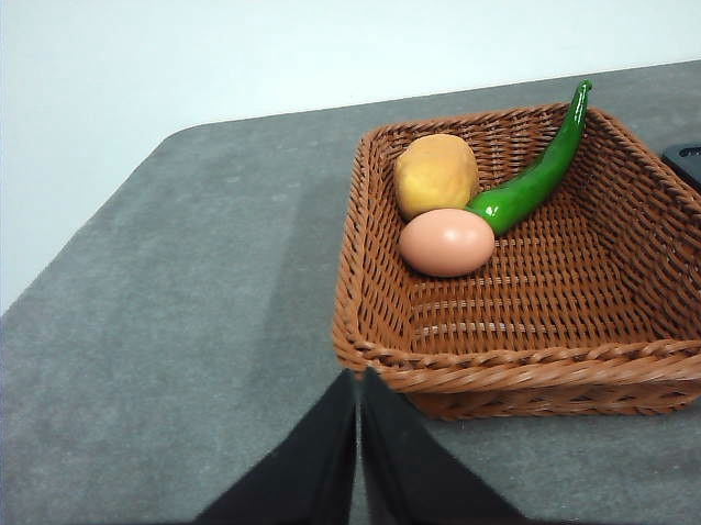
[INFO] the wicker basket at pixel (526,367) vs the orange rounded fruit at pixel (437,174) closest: the wicker basket
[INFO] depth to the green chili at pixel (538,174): 364 mm
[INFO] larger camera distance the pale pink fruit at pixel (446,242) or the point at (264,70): the point at (264,70)
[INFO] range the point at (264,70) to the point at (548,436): 591 mm
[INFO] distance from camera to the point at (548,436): 232 mm
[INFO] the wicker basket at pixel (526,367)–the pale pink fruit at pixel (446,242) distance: 123 mm
